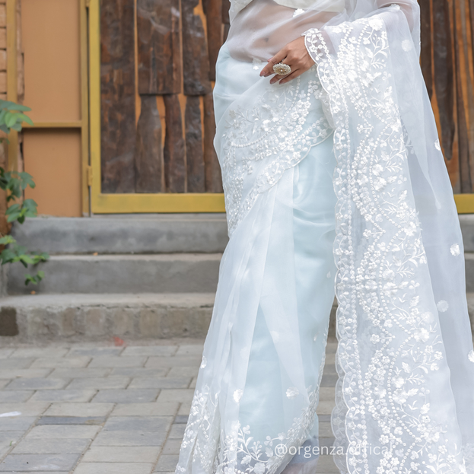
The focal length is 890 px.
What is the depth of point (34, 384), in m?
3.453
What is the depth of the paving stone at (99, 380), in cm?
346.9
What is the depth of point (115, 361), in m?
3.771
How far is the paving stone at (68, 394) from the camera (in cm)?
328.9
